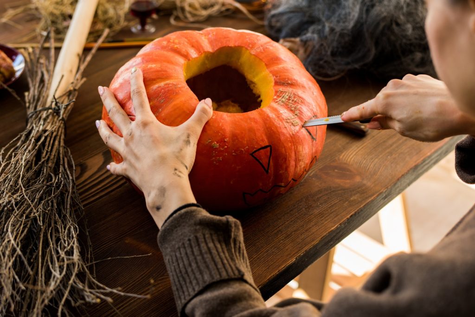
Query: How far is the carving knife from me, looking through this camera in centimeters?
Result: 91.6 centimeters
